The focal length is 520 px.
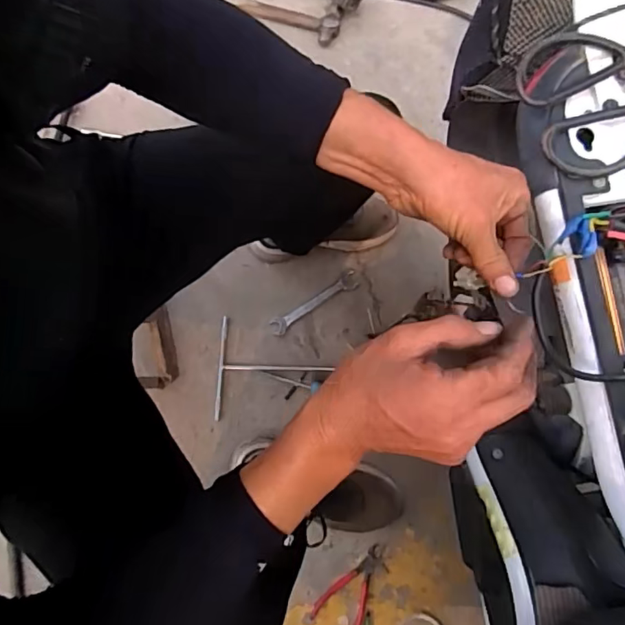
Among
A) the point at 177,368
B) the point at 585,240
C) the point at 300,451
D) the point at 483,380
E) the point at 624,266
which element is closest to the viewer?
the point at 483,380

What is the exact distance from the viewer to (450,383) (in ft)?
0.944

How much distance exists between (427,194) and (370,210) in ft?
1.994

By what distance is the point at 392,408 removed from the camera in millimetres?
302

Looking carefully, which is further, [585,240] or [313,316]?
[313,316]

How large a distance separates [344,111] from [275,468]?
0.822ft

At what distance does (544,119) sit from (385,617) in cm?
79.0

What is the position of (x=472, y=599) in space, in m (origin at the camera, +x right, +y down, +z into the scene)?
(0.257, 0.463, 0.852)

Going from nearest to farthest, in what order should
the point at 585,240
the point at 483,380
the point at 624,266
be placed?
the point at 483,380
the point at 585,240
the point at 624,266

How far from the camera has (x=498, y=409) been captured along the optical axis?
0.300 metres

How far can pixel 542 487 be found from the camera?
1.876ft

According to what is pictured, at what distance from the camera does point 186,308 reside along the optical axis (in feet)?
3.305

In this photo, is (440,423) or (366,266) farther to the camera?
(366,266)

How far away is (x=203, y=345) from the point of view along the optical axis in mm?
981

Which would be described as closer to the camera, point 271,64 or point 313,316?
point 271,64

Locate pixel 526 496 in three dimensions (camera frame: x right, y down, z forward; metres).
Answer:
(0.233, 0.200, 0.573)

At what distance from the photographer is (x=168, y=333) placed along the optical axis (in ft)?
3.214

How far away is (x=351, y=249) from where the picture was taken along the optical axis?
1.007 m

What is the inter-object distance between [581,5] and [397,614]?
875 mm

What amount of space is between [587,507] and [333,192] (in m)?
0.433

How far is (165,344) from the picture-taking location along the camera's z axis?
0.968 m

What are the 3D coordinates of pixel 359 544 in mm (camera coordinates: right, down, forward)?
(79, 391, 890)

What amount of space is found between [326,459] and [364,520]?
1.839 ft
